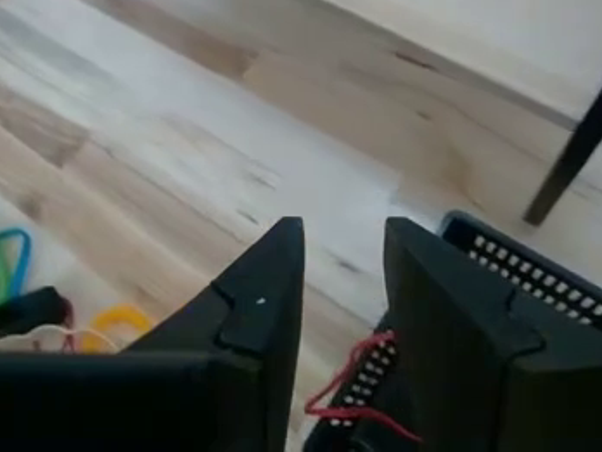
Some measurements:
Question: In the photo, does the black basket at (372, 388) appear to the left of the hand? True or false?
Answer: false

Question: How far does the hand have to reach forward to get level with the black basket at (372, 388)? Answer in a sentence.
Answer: To be level with the black basket at (372, 388), the gripper must still advance 15.9 centimeters.

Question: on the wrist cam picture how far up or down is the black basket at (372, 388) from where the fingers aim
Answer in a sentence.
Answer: In the eye-in-hand camera, the up/down gap between the gripper's aim and the black basket at (372, 388) is 19.2 centimeters down.

